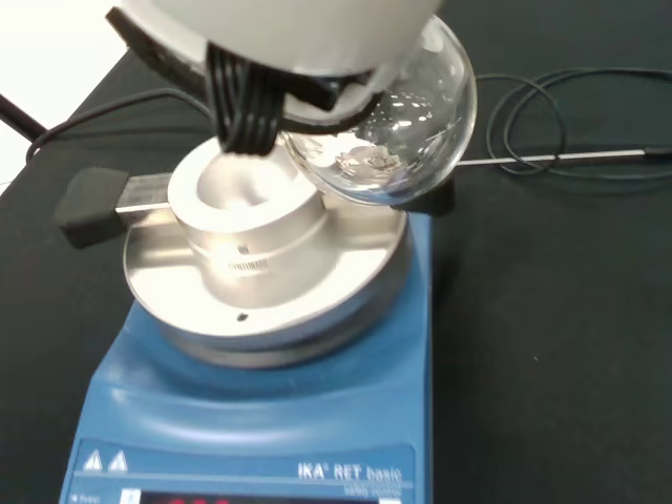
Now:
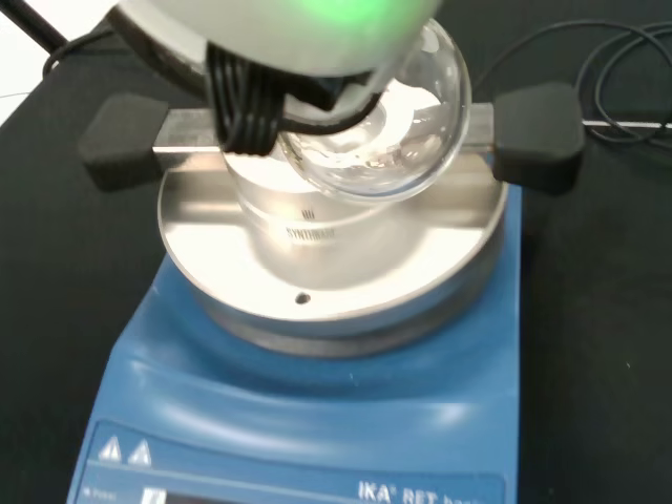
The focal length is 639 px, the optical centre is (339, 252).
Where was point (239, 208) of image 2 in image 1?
[191, 251]
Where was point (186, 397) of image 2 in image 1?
[155, 411]
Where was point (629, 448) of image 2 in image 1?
[536, 425]
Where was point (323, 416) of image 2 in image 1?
[269, 414]
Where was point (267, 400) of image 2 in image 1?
[222, 406]
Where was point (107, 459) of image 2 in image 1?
[90, 469]
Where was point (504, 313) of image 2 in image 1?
[414, 317]
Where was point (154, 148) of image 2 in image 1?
[117, 209]
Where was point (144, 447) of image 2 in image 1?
[121, 456]
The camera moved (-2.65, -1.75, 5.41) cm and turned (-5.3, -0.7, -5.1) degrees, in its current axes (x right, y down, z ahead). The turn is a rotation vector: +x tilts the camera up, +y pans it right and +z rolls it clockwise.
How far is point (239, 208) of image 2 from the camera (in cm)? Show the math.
In image 1: (191, 251)
Lens distortion: small
Without the rotation = (191, 251) rotated by (5.3, 0.7, 5.1) degrees = (202, 179)
Disparity in x = 202 − 239 = -37 px
Pixels from centre = 202 − 339 = -137 px
Depth = (focal length × move right − pixels from centre × move ahead) ÷ disparity = (639 × (-2.65) − (-137) × 5.41) ÷ (-37) = (-1693.35 − (-741.17)) ÷ (-37) = -952.18 ÷ (-37) = 25.7 cm
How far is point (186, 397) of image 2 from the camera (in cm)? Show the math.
In image 1: (155, 411)
Lens distortion: small
Without the rotation = (155, 411) rotated by (5.3, 0.7, 5.1) degrees = (156, 333)
Disparity in y = 333 − 397 = -64 px
Pixels from centre = 333 − 252 = 81 px
Depth = (focal length × move down − pixels from centre × move ahead) ÷ disparity = (639 × (-1.75) − 81 × 5.41) ÷ (-64) = (-1118.25 − 438.21) ÷ (-64) = -1556.46 ÷ (-64) = 24.3 cm
